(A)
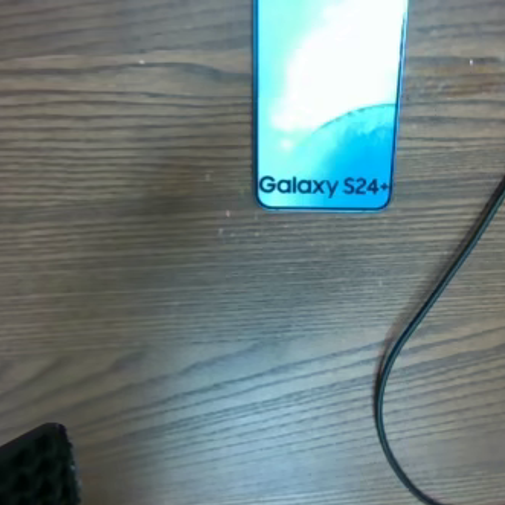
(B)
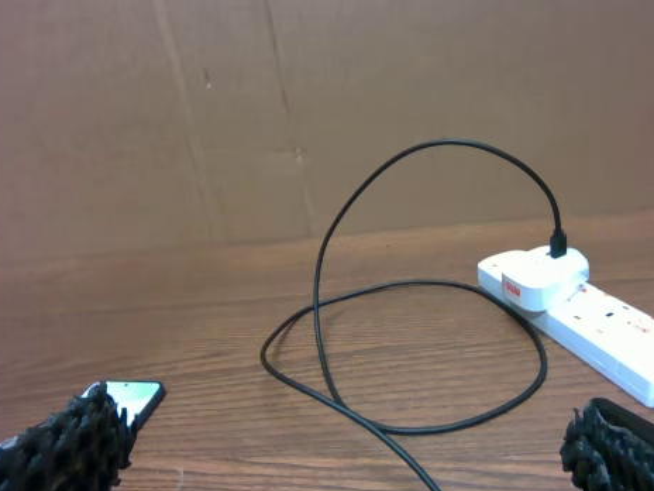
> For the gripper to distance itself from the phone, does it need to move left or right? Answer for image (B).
Right.
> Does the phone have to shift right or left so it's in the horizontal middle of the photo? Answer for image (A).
Left.
